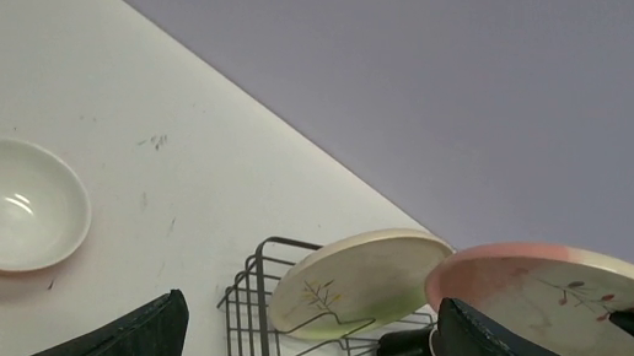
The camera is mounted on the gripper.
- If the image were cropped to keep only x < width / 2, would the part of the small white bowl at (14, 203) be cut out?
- No
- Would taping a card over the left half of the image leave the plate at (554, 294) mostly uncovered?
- Yes
